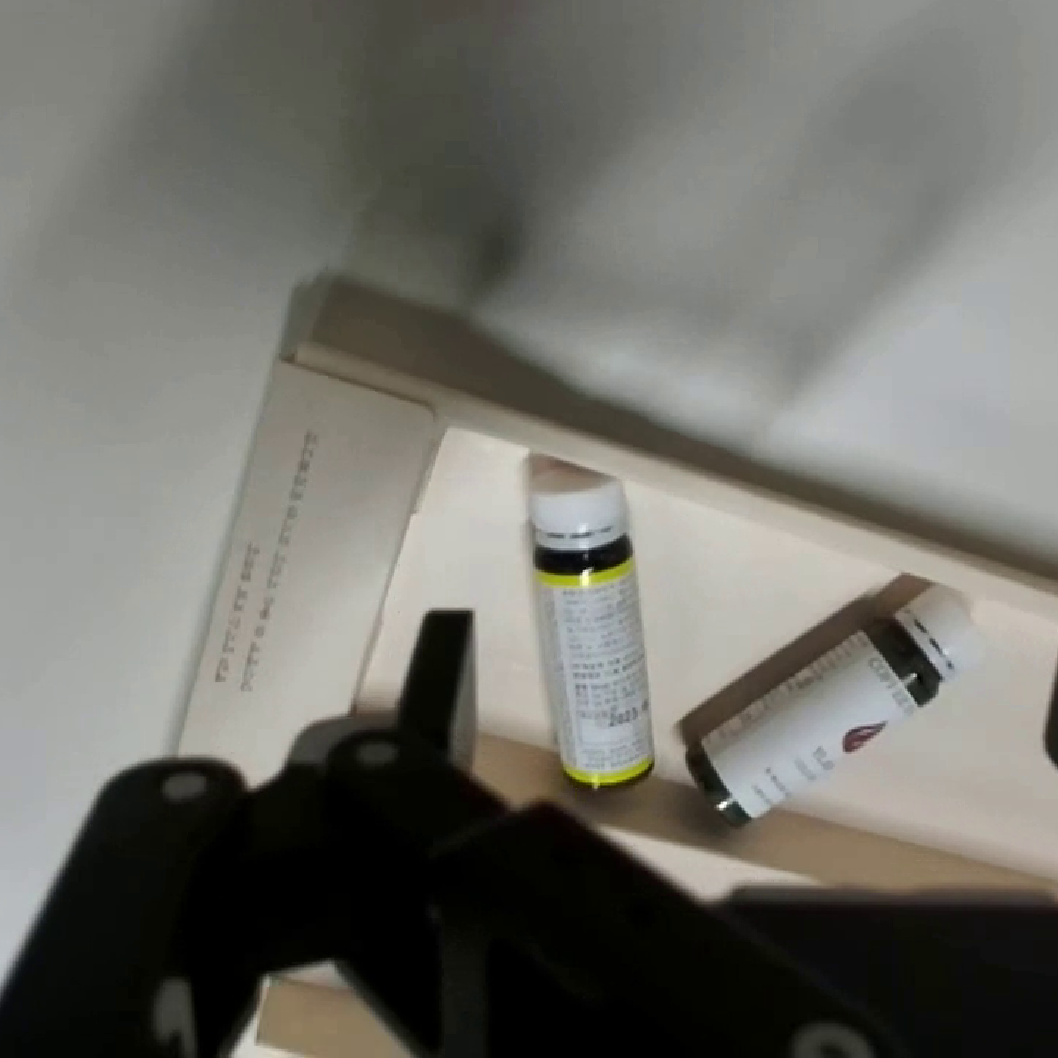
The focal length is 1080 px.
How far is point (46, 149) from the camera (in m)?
0.229
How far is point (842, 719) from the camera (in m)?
0.273
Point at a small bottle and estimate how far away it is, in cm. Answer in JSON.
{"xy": [866, 685], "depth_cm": 27.2}
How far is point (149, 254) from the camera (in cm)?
23.9
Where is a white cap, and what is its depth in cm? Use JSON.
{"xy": [579, 509], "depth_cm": 25.6}
